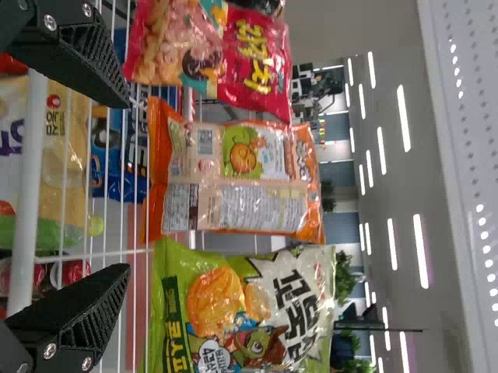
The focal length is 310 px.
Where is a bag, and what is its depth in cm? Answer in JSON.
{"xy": [244, 176], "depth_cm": 36.0}
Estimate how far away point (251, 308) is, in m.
0.344
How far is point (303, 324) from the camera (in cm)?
36.1
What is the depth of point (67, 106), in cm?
35.0
